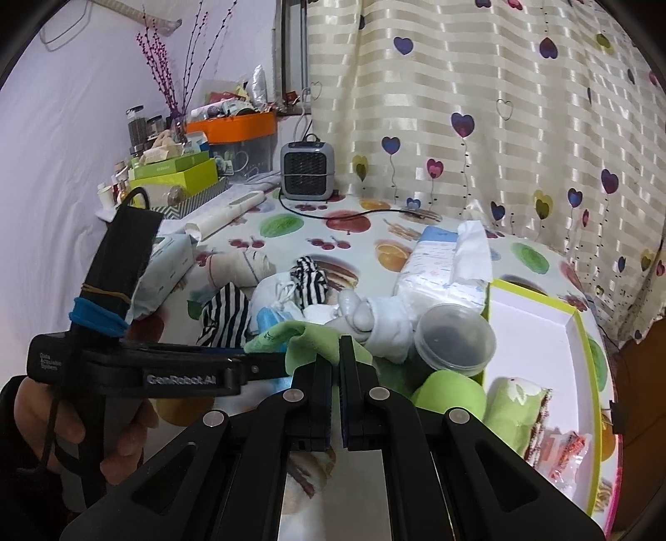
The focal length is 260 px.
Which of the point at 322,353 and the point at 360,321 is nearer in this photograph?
the point at 322,353

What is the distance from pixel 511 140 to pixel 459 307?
0.516 meters

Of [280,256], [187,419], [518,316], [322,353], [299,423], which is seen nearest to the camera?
[299,423]

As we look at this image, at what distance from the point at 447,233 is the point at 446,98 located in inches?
17.02

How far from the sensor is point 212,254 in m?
0.386

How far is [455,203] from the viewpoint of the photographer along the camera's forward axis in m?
0.596

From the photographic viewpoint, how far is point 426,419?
0.225 feet

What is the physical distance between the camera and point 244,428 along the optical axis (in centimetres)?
6.6

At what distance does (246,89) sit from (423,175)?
2.050 ft

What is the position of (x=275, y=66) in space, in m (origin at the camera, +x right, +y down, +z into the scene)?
(-0.179, -0.689, 0.602)

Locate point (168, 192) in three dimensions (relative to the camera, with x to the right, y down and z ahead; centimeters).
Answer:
(-38.3, -20.5, 49.1)

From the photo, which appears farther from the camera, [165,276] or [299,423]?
[165,276]

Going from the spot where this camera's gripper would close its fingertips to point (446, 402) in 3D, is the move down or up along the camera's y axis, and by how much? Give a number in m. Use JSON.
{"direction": "down", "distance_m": 0.040}

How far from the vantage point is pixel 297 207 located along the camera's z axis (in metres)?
0.531

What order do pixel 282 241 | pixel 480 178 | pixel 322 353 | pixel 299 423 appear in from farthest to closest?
pixel 480 178
pixel 282 241
pixel 322 353
pixel 299 423

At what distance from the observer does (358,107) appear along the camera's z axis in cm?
54.1

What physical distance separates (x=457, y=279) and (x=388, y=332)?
82mm

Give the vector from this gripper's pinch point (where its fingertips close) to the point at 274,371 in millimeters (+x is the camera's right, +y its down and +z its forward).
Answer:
(-38, 22, 25)

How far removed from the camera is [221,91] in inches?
23.66

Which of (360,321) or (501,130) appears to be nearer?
(360,321)

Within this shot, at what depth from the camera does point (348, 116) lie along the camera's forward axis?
22.00 inches

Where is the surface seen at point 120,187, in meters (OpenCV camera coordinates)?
(-0.710, -0.310, 0.600)

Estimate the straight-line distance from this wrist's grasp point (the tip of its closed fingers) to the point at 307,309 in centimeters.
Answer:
13.1

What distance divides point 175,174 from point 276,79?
0.453 meters

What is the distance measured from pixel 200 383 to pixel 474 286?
224 millimetres

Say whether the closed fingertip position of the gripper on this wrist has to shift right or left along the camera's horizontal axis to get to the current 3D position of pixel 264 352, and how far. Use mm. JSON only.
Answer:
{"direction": "left", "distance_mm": 43}

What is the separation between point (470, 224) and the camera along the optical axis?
28.9cm
